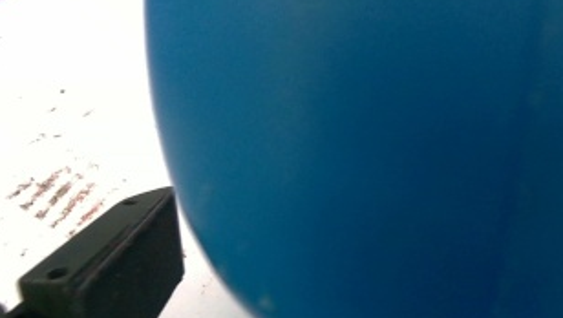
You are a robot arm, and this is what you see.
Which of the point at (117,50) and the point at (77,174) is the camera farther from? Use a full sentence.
Between the point at (117,50) and the point at (77,174), the one lying at greater depth is the point at (117,50).
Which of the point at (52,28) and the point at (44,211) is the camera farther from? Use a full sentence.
Between the point at (52,28) and the point at (44,211), the one lying at greater depth is the point at (52,28).
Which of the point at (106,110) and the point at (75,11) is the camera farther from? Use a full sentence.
Between the point at (106,110) and the point at (75,11), the one lying at greater depth is the point at (75,11).
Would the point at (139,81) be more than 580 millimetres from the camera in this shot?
no
